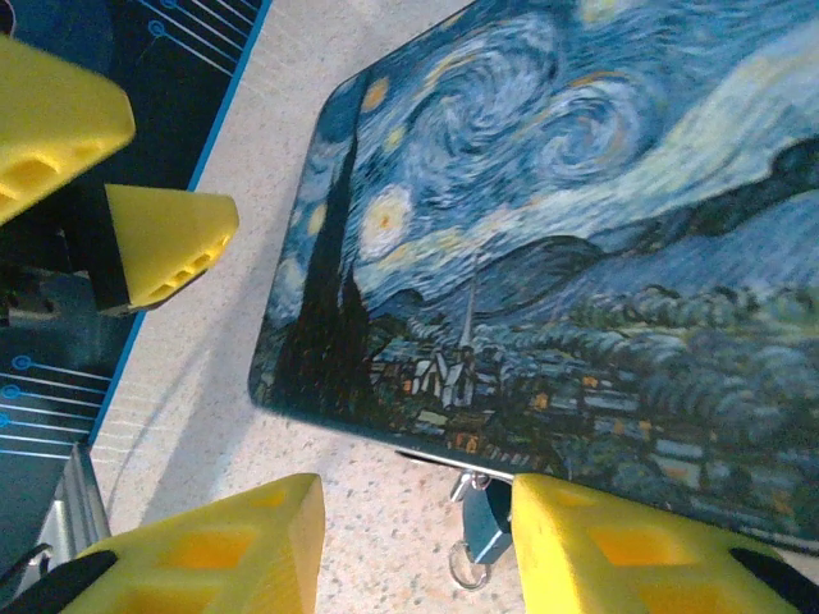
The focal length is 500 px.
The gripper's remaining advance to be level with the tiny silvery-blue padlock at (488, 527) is 0.043 metres.
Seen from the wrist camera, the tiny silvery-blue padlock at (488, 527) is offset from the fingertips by 0.023 metres right.
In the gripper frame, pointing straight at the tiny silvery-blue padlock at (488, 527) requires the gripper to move down.
